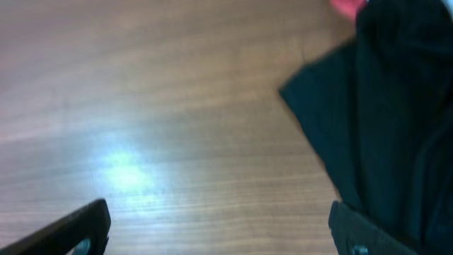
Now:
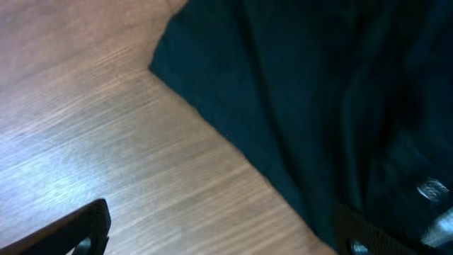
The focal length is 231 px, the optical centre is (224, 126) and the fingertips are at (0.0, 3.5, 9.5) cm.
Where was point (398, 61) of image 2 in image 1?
out of view
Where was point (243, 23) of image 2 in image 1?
[352, 81]
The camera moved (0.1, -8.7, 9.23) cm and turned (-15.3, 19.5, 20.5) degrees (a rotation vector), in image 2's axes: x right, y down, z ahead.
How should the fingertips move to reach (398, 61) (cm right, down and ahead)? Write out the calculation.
Same point in image 1: out of view, so can't triangulate
Depth by eye ≈ 21.3 cm
Right of the camera ≈ 16.4 cm
Down from the camera ≈ -6.1 cm
Offset = (right, down, depth) − fingertips = (16.4, -6.1, 21.3) − (0.0, 3.5, 9.5) = (16.4, -9.6, 11.8) cm
Between the fingers? no
